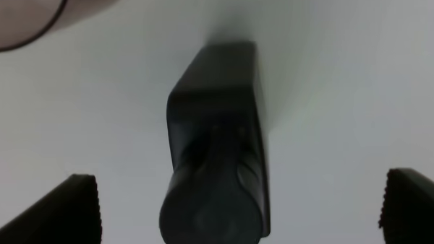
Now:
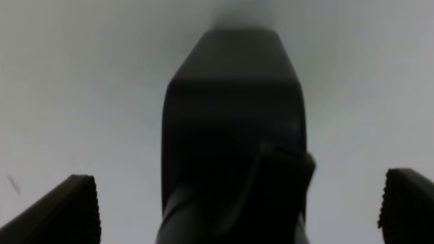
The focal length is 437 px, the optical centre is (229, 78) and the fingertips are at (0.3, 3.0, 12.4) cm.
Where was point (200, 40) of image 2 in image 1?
[195, 56]
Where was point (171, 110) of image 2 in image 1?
[172, 114]
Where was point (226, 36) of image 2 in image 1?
[215, 50]
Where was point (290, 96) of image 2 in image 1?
[247, 94]
